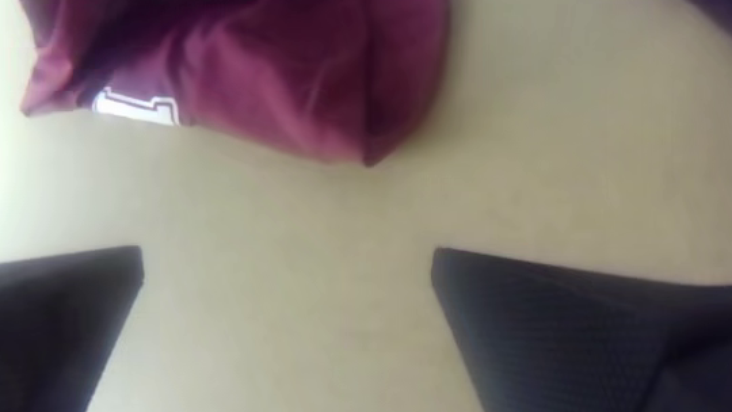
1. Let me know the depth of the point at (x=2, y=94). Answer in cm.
Approximately 37.2cm
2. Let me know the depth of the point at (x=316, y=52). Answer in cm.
Approximately 24.4cm
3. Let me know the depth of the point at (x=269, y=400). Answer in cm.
Approximately 20.9cm
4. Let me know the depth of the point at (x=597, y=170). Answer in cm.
Approximately 20.8cm
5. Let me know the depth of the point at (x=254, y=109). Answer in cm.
Approximately 23.6cm
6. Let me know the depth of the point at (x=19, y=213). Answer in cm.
Approximately 29.8cm
